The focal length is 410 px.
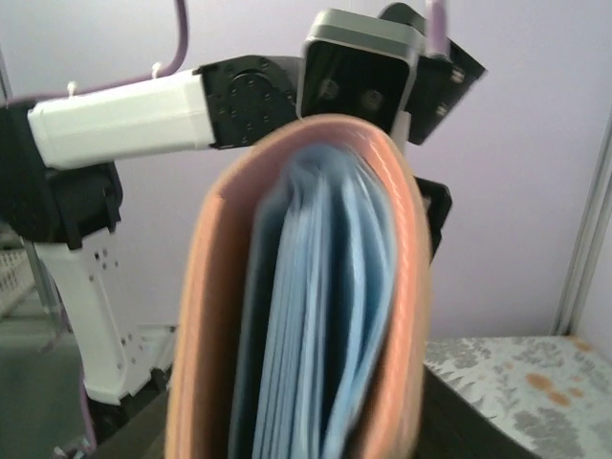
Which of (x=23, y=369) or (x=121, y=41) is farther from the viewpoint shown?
(x=23, y=369)

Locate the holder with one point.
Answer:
(204, 336)

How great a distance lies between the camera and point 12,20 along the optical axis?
0.627 metres

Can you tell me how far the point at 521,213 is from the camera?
752mm

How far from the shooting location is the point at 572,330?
2.691ft

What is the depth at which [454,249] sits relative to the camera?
777mm

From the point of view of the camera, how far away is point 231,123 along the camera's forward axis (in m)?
0.278

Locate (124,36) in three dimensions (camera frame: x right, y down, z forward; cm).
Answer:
(-28.3, -30.1, 63.8)

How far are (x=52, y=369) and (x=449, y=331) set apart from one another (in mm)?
759

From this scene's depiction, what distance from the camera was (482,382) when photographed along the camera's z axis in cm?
68.9

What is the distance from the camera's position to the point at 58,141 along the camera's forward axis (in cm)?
34.6

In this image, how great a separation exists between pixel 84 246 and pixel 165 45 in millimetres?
393

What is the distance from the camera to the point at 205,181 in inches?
28.24

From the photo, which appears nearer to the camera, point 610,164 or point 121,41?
point 121,41

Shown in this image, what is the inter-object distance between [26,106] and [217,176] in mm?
382

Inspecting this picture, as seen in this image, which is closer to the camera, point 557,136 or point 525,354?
point 557,136

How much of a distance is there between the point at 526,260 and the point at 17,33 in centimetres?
96.0

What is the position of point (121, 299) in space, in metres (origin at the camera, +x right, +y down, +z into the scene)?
(-0.203, 0.077, 0.449)
